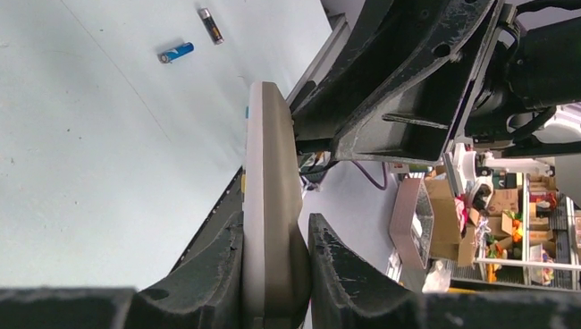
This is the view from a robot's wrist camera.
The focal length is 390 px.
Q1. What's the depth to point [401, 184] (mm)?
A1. 974 millimetres

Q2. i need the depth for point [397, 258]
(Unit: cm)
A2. 94.3 centimetres

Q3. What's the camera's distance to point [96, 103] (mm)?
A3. 340 millimetres

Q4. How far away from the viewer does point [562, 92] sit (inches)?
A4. 10.2 inches

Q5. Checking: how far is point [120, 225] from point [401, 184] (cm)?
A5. 76.1 centimetres

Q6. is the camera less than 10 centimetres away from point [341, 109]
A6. No

